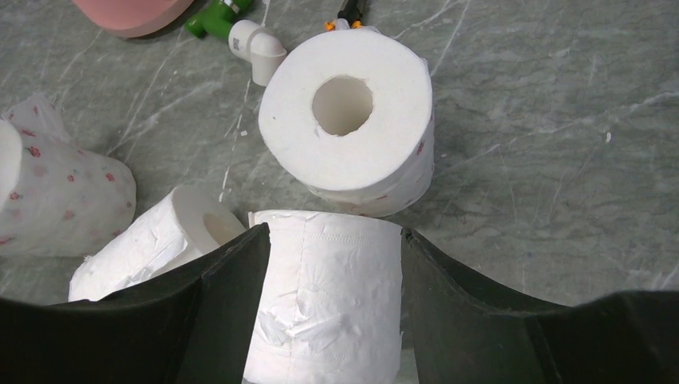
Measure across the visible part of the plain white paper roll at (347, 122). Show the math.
Physical span ≈ 10.9 cm
Edges: (259, 122), (432, 122)
Apparent span = 432 − 259 = 173 px
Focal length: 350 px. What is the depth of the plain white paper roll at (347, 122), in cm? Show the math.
Distance = focal length × physical span / apparent span = 350 × 10.9 / 173 = 22.1 cm
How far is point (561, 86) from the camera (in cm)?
29.7
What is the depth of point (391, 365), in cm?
22.1
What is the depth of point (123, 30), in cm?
40.3
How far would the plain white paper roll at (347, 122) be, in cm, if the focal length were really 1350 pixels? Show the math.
Distance = focal length × physical span / apparent span = 1350 × 10.9 / 173 = 85.1 cm
